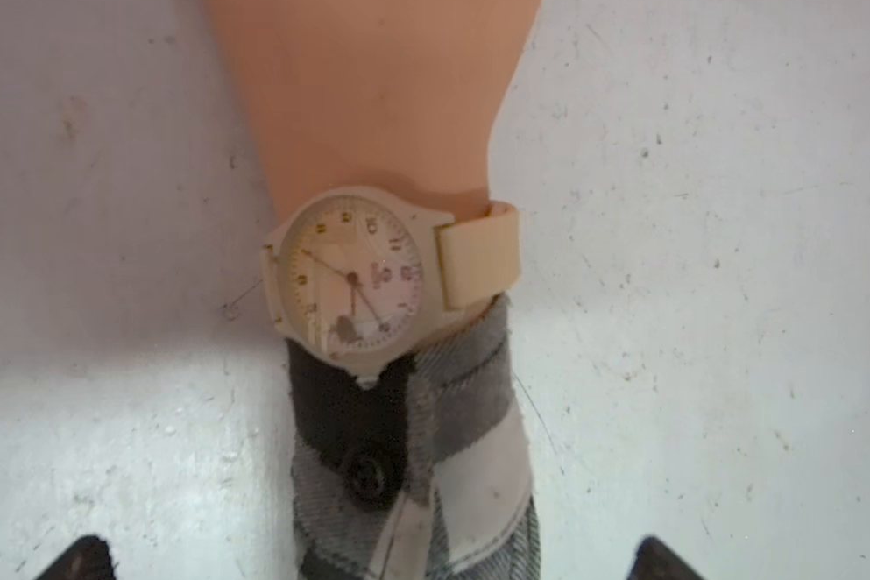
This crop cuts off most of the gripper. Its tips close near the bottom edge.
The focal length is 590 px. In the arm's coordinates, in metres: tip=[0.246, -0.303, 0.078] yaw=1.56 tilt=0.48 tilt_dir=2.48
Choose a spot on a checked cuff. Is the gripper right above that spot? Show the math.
Checked cuff: at (427, 439)
Where the gripper would land: (322, 498)
Gap right in the image: about 0.018 m
Gap up in the image: about 0.013 m
Image right, in the arm's axes = (cos(yaw), sin(yaw)) = (cos(1.56), sin(1.56)) = (0.011, 1.000)
Image up, in the arm's axes = (-sin(yaw), cos(yaw)) = (-1.000, 0.011)
Move = gap right * image right + gap up * image up = 0.018 * (0.011, 1.000) + 0.013 * (-1.000, 0.011) = (-0.013, 0.018) m
Target = tip + move = (0.246, -0.303) + (-0.013, 0.018) = (0.233, -0.285) m
Distance to move = sqrt((-0.013)^2 + 0.018^2) = 0.022 m
Lined up (within 0.02 m)? 0.022 >= 0.02, so no
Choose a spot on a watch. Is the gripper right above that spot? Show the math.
Watch: at (350, 279)
Where the gripper would land: (322, 498)
Gap right in the image: about 0.004 m
Gap up in the image: about 0.042 m
Image right, in the arm's axes = (cos(yaw), sin(yaw)) = (cos(1.56), sin(1.56)) = (0.011, 1.000)
Image up, in the arm's axes = (-sin(yaw), cos(yaw)) = (-1.000, 0.011)
Move = gap right * image right + gap up * image up = 0.004 * (0.011, 1.000) + 0.042 * (-1.000, 0.011) = (-0.042, 0.004) m
Target = tip + move = (0.246, -0.303) + (-0.042, 0.004) = (0.204, -0.299) m
Distance to move = sqrt((-0.042)^2 + 0.004^2) = 0.042 m
Lined up (within 0.02 m)? 0.042 >= 0.02, so no
